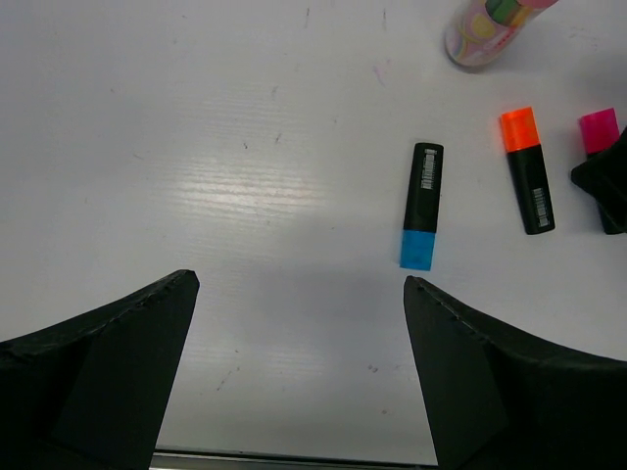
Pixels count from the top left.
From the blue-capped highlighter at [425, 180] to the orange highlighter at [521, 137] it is 8.7 cm.
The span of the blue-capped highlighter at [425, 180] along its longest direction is 10.3 cm.
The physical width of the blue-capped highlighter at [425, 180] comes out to 2.6 cm.
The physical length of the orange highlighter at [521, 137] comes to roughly 10.4 cm.
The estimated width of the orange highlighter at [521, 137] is 2.6 cm.
